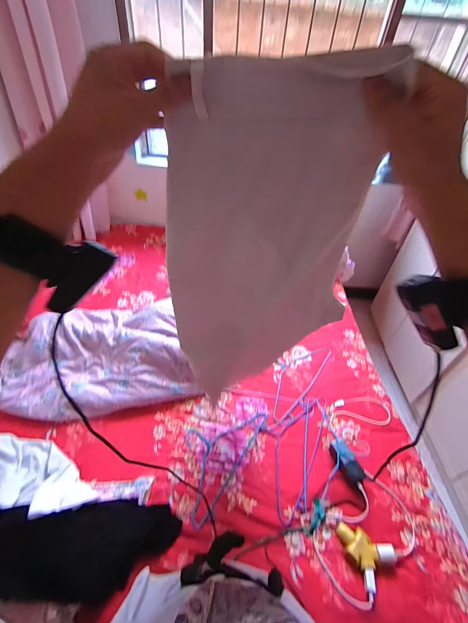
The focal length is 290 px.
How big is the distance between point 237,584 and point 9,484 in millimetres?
695

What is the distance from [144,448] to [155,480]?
10.6 centimetres

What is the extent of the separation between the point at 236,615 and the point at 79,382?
915mm

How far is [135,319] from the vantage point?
129.1cm

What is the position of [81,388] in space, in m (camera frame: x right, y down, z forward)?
(-0.545, 0.265, 1.079)

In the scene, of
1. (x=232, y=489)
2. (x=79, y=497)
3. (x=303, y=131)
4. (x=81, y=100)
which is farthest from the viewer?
(x=232, y=489)

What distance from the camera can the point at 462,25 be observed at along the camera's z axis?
1246 millimetres

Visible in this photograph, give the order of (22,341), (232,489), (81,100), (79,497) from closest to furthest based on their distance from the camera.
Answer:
(81,100)
(79,497)
(232,489)
(22,341)

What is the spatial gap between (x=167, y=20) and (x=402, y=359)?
7.383 feet

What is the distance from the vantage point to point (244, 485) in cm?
93.8

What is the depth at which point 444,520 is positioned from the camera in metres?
0.885

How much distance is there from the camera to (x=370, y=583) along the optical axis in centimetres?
77.5

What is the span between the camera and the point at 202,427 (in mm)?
1057

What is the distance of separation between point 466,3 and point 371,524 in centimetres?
224.2

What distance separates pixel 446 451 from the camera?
54.72 inches

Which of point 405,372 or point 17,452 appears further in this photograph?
point 405,372

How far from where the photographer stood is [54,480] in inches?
33.11

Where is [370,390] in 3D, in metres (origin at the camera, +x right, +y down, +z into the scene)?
(0.560, 0.308, 1.184)

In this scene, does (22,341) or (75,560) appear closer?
(75,560)

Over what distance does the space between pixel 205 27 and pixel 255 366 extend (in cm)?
166.6

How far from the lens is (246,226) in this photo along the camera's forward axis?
0.374 m

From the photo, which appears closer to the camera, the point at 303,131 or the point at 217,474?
the point at 303,131

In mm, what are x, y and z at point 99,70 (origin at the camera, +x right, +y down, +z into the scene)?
(-107, -193, 211)
